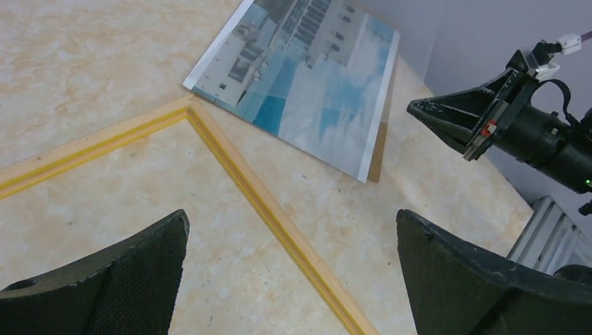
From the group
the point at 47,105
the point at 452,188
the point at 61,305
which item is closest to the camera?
the point at 61,305

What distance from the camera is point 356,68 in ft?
2.117

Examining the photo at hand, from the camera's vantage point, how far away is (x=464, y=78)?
0.726 m

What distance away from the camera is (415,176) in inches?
23.18

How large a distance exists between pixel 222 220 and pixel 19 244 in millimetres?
201

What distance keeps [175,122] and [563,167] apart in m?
0.450

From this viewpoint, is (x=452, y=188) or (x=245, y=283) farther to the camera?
(x=452, y=188)

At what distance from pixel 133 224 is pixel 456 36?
67.0 cm

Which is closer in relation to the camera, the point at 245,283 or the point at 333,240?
the point at 245,283

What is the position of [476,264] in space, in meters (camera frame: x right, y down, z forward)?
(0.045, 0.024, 0.088)

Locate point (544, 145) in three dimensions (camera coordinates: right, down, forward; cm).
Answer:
(26.1, -2.3, 37.1)

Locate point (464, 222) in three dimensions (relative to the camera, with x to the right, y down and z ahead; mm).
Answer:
(279, 92, 586)

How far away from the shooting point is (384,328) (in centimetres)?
44.6

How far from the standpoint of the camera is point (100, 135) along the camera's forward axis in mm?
399

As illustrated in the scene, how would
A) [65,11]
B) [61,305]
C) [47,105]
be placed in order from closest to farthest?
1. [61,305]
2. [47,105]
3. [65,11]

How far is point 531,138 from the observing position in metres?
0.375

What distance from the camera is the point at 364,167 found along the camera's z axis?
1.793ft

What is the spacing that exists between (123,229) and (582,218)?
81.0cm

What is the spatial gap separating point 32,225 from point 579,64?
80.5 centimetres

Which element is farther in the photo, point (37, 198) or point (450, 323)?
point (37, 198)

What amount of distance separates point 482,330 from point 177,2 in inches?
23.71

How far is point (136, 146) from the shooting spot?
0.424m

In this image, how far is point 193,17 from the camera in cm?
55.2
